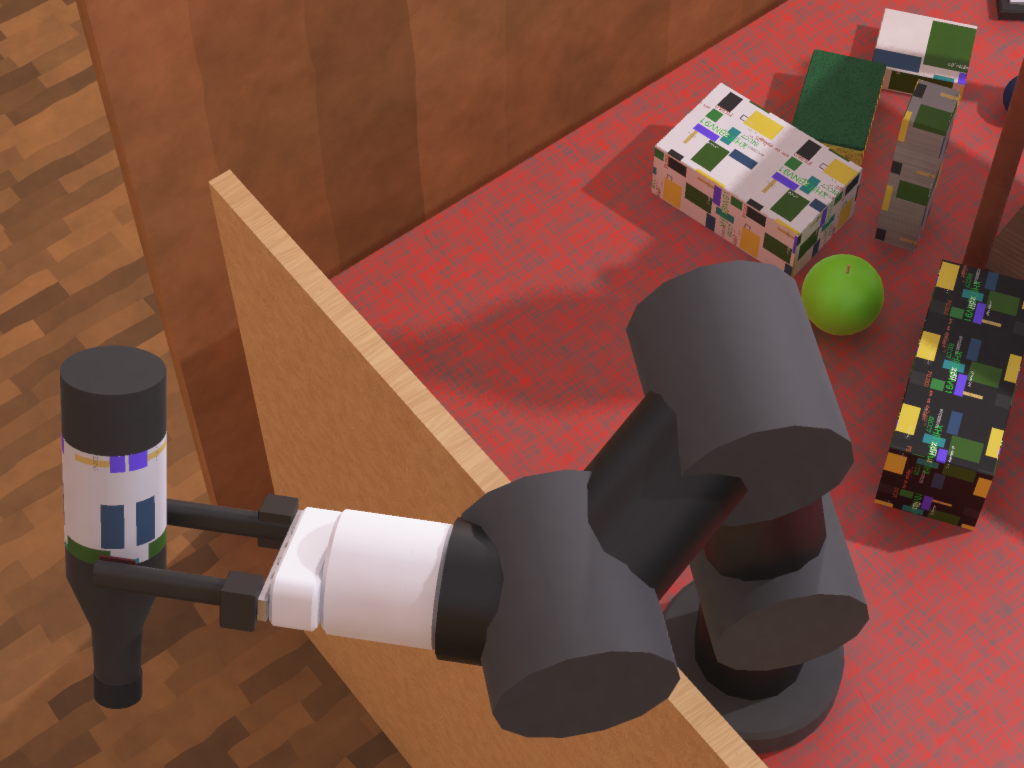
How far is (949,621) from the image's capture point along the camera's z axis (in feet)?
5.188

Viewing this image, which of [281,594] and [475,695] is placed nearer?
[281,594]

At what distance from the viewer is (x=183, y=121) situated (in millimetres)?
1772

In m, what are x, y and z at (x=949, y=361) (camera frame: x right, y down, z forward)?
(0.349, -0.018, 1.610)

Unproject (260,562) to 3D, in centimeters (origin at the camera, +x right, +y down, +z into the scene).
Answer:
(-28.6, 20.3, 229.6)

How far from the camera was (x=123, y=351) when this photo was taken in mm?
1179

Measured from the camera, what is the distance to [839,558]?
1364mm

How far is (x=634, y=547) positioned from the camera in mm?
1157

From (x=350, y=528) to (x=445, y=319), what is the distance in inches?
23.00

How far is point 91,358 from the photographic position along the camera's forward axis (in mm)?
1168

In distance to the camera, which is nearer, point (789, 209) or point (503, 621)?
point (503, 621)

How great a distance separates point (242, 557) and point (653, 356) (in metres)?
1.185

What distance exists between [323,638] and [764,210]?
2.459 feet

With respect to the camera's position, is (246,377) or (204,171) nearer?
(204,171)

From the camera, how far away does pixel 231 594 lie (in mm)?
1152

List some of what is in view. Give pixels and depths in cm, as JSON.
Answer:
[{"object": "bottle", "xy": [114, 499], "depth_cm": 116.5}]

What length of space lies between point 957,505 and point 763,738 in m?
0.259

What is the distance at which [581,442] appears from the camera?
65.90 inches
